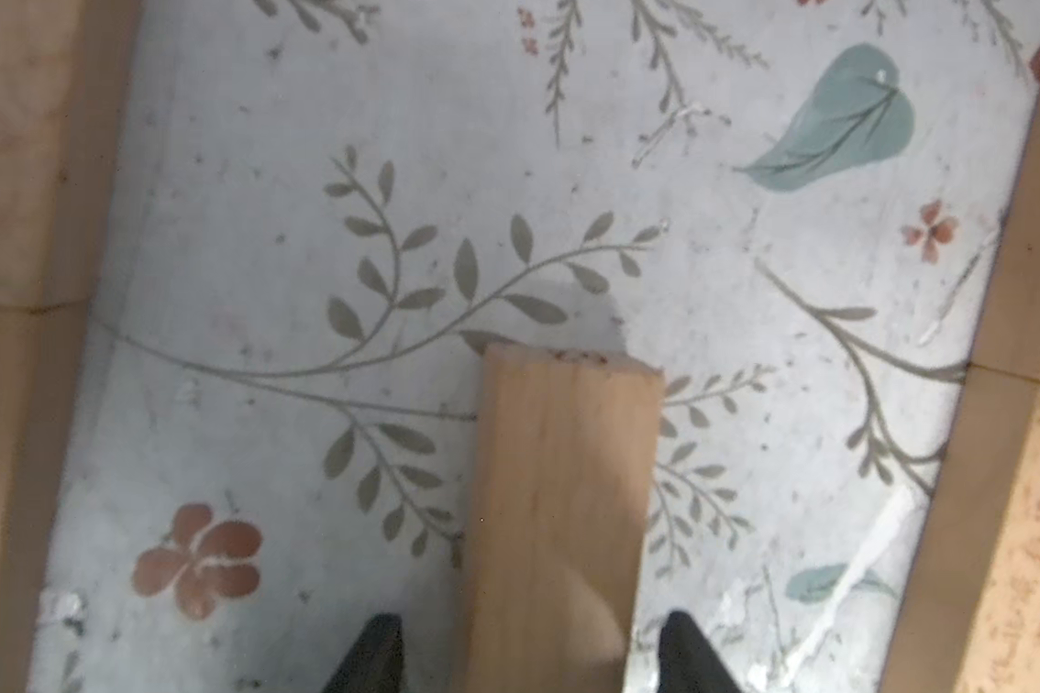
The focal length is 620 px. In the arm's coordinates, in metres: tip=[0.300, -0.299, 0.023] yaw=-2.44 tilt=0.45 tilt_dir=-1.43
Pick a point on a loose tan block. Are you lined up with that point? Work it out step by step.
Loose tan block: pixel (556, 511)
Going straight down, the gripper lands at: (526, 643)
Offset right in the image: about 0.001 m
Offset up in the image: about 0.026 m
Image right, in the arm's axes = (cos(yaw), sin(yaw)) = (cos(-2.44), sin(-2.44)) = (-0.764, -0.645)
Image up, in the arm's axes = (-sin(yaw), cos(yaw)) = (0.645, -0.764)
Move = offset right * image right + offset up * image up = 0.001 * (-0.764, -0.645) + 0.026 * (0.645, -0.764) = (0.016, -0.021) m
New position = tip + move = (0.300, -0.299) + (0.016, -0.021) = (0.316, -0.320) m
Length of the move = sqrt(0.016^2 + (-0.021)^2) = 0.026 m
Lined up (within 0.02 m)? 0.026 >= 0.02, so no
